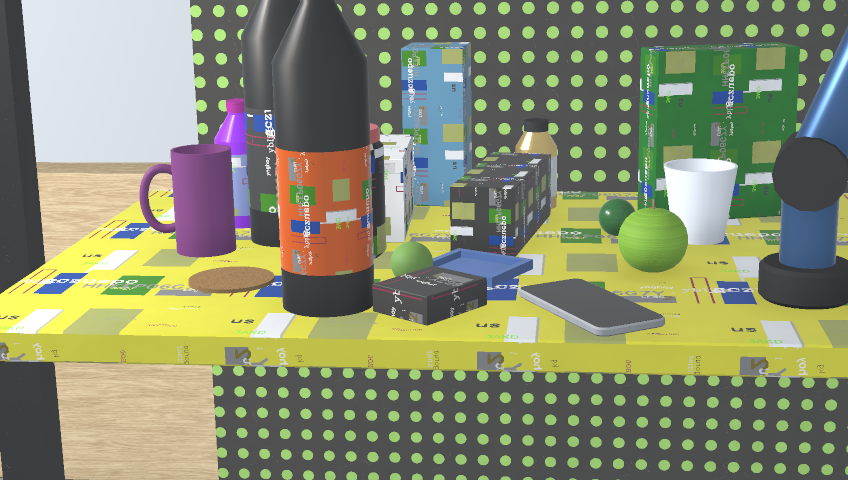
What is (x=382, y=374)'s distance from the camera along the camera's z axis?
6.937 ft

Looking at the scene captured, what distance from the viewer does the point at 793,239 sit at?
122.9 cm

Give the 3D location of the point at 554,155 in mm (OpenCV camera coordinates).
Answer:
(161, -104, 1634)

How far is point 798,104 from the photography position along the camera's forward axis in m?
1.94

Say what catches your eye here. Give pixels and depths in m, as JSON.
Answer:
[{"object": "cup", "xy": [701, 196], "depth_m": 1.438}]

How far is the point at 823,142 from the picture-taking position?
3.890ft

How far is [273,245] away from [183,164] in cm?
13.9

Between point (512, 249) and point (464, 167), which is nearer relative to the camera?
point (512, 249)

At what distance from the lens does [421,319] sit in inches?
47.15

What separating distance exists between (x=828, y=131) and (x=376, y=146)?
0.46 metres

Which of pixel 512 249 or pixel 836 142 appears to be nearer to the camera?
pixel 836 142

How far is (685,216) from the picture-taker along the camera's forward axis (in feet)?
4.77

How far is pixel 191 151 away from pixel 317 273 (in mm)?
334

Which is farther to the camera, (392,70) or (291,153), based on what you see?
(392,70)

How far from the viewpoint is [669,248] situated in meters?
1.32

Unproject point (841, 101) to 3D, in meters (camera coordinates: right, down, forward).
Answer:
(0.373, -0.124, 1.183)

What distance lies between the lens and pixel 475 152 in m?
2.01

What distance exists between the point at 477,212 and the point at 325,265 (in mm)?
260
